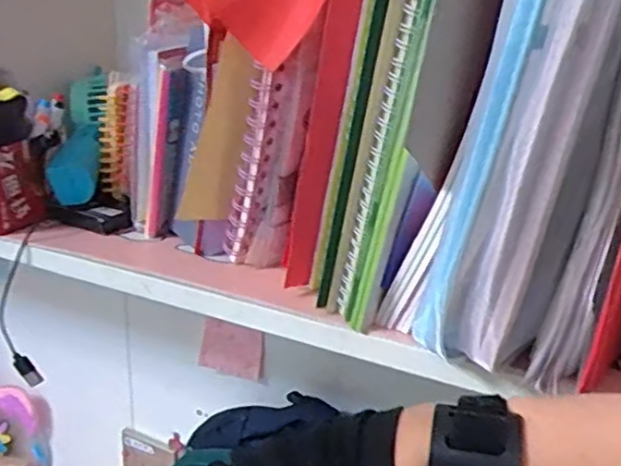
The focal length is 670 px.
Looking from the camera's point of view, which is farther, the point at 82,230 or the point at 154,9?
the point at 82,230

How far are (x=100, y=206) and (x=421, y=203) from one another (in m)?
0.329

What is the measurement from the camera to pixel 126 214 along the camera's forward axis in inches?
22.66

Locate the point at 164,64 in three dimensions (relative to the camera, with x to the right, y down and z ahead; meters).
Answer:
(-0.109, -0.126, 0.505)

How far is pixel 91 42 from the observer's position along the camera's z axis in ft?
3.293

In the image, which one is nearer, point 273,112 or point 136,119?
point 273,112

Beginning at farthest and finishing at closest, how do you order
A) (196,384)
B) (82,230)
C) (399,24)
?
(196,384), (82,230), (399,24)

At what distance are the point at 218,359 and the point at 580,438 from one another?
1.711 feet

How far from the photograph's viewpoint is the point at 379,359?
0.410 meters

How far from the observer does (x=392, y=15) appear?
13.47 inches

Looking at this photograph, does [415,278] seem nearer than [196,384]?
Yes

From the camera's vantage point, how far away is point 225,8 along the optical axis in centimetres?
43.3

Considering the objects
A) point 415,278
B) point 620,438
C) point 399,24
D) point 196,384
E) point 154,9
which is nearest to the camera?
point 620,438

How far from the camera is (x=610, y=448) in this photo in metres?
0.259

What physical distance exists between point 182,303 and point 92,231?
0.138 metres

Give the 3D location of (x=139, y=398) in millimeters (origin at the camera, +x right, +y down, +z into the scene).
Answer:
(-215, 208, 843)

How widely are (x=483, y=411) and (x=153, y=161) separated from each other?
0.360 m

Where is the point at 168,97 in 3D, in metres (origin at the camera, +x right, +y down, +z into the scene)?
(-0.107, -0.102, 0.509)

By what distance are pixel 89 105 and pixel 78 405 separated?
0.547 metres

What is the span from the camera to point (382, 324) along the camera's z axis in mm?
414

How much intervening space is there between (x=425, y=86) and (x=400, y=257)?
4.32 inches

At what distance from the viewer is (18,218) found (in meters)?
0.577

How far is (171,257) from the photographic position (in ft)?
1.768
